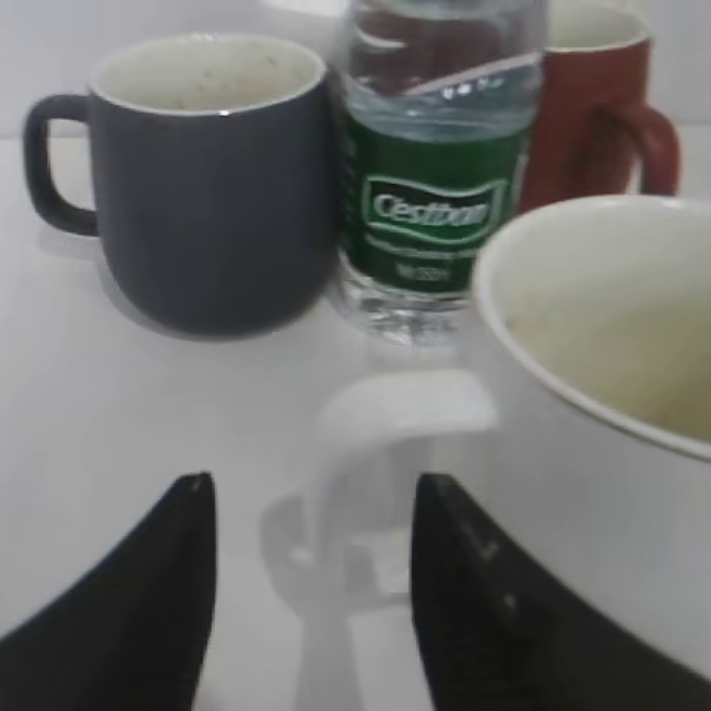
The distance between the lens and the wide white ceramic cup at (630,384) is 0.189 m.
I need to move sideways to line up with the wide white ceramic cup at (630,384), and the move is 0.083 m to the right.
